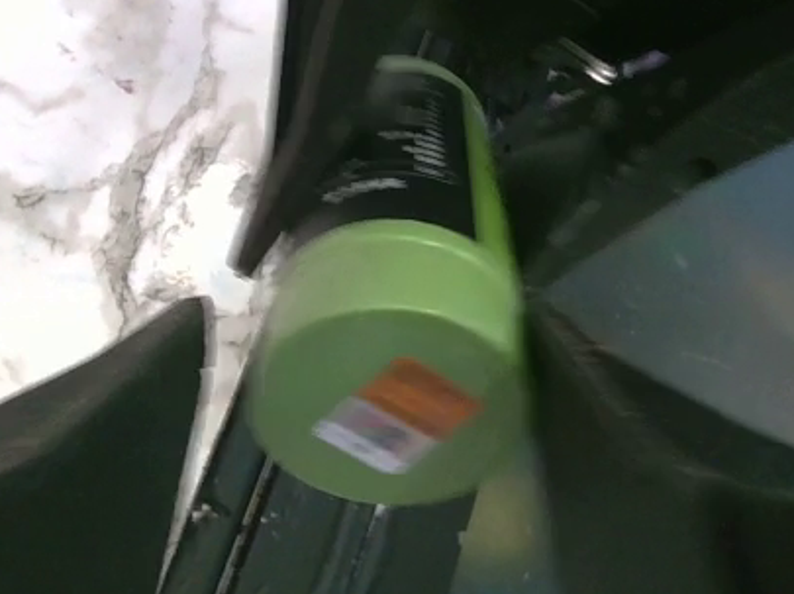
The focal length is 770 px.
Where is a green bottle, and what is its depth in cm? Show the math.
Pixel: (387, 379)
Endpoints: (279, 288), (514, 274)
Apparent size = sqrt((514 - 279)^2 + (288 - 274)^2) = 235 px
Actual size ≈ 4.2 cm
Depth = focal length * actual size / apparent size = 770 * 4.2 / 235 = 13.8 cm
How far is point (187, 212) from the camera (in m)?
0.373
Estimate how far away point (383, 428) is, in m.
0.134
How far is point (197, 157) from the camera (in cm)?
37.9
